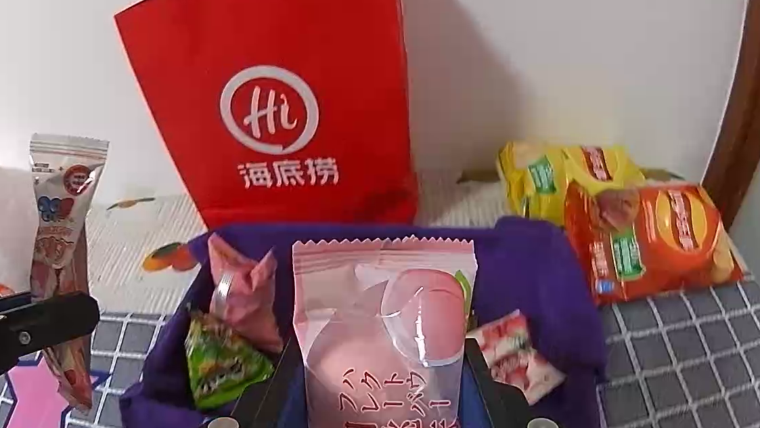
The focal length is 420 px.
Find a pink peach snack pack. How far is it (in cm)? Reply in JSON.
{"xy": [380, 315], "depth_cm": 10.6}
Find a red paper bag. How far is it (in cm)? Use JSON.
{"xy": [267, 68], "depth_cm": 28.9}
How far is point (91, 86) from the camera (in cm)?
40.8
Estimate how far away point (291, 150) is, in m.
0.346
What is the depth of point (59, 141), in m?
0.133
